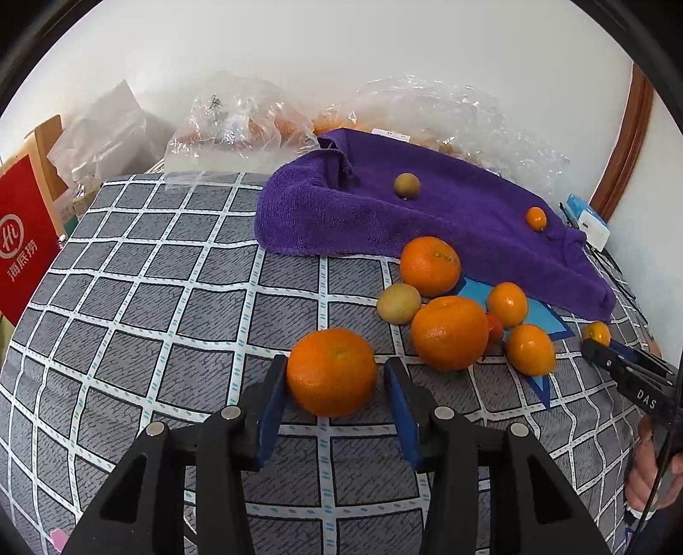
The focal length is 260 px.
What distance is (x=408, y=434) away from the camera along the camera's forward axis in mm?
73

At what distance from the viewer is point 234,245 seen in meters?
0.173

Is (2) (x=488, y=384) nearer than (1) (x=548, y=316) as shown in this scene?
Yes

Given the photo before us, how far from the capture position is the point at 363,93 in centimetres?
31.4

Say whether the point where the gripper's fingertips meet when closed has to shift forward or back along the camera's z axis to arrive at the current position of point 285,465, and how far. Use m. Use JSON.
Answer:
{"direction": "back", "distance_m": 0.040}

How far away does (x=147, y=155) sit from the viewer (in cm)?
33.1

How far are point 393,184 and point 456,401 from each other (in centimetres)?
23.0

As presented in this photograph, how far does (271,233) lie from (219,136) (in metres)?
0.182

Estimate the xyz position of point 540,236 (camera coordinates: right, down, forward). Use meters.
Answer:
(0.273, -0.080, 0.269)

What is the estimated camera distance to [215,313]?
0.442 ft

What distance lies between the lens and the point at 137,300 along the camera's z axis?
12.9cm

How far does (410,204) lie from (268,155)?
0.519 feet

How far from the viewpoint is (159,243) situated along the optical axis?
164mm

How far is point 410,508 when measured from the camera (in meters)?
0.081

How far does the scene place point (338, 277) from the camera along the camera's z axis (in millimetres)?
169

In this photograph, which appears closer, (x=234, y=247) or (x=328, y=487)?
(x=328, y=487)

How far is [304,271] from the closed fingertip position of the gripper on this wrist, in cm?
6.5

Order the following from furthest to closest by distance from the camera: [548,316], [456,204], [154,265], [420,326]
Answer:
[456,204], [548,316], [154,265], [420,326]

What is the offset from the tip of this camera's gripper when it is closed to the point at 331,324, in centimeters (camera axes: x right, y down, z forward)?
(-0.3, -1.9, 1.3)

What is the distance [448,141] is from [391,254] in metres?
0.318

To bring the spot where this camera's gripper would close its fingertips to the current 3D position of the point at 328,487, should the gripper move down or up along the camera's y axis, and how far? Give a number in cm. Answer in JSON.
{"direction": "down", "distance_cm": 4.4}

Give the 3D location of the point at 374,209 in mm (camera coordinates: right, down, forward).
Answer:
(24, -56, 164)

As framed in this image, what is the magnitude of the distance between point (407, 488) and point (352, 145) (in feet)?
1.133

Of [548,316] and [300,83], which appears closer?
[548,316]

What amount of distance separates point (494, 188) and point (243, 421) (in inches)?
15.63

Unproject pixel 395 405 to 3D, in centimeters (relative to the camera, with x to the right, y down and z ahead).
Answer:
(2.2, 4.2, 9.2)

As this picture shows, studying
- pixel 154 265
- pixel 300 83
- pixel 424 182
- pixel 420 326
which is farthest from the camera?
pixel 300 83
